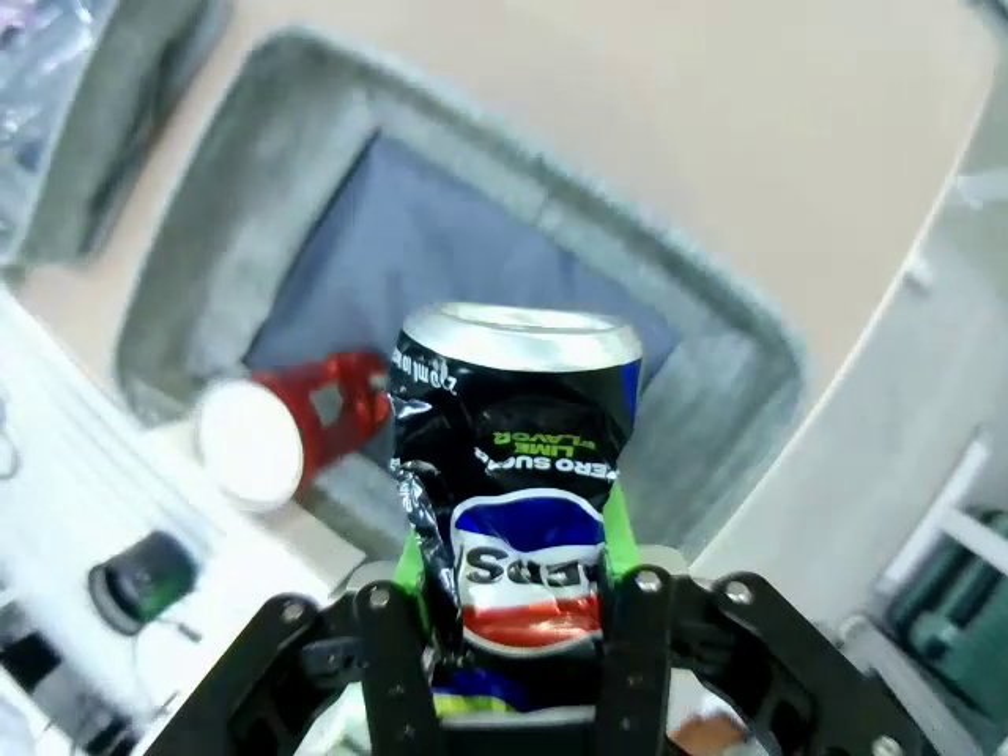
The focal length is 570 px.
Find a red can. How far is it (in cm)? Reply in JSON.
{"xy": [277, 426], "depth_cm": 20.4}
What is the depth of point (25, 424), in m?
0.472
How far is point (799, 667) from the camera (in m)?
0.081
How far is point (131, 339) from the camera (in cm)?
24.7
